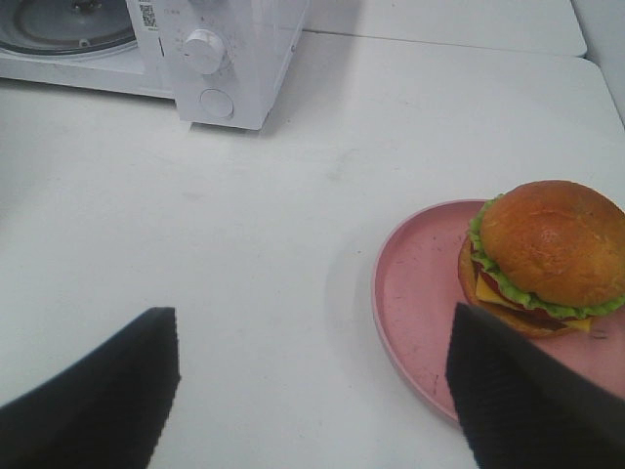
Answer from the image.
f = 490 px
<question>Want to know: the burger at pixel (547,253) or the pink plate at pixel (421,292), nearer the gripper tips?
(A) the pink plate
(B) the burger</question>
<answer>B</answer>
